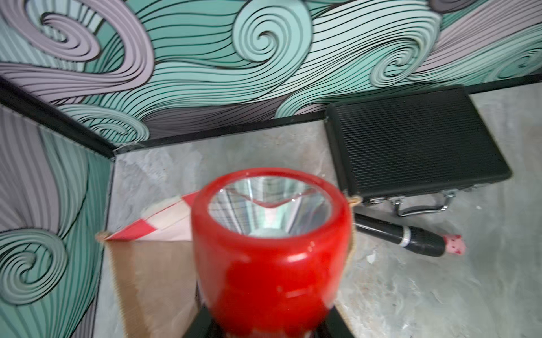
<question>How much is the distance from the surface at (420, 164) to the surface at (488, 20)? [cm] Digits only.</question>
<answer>27.3</answer>
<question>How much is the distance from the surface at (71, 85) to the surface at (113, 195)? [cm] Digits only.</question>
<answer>22.5</answer>
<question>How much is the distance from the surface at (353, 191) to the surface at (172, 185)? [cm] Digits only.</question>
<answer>39.2</answer>
